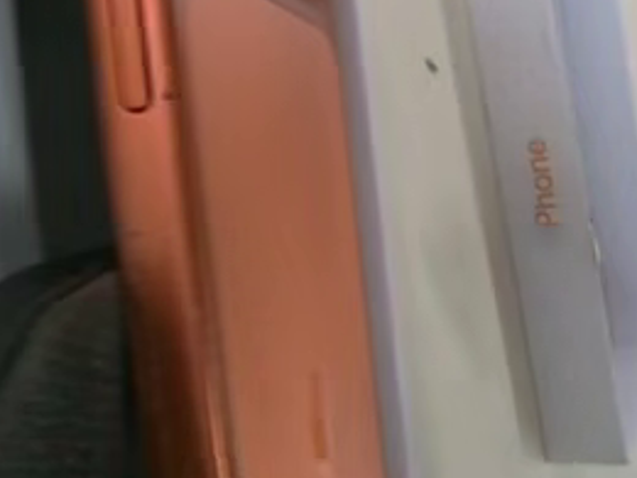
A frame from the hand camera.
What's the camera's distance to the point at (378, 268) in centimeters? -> 21.1cm.
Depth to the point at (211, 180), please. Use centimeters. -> 9.7cm.
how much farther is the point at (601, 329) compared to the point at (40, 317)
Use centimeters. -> 23.1cm.
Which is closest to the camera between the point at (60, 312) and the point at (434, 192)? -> The point at (60, 312).
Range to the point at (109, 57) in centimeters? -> 9.6cm.
